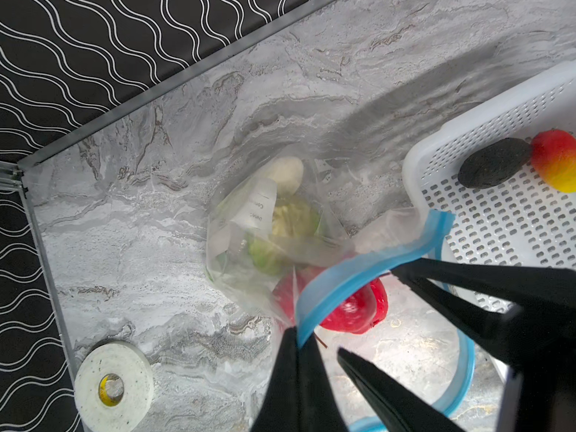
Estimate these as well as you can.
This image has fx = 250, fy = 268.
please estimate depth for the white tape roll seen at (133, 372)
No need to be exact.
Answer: Roughly 39 cm from the viewpoint.
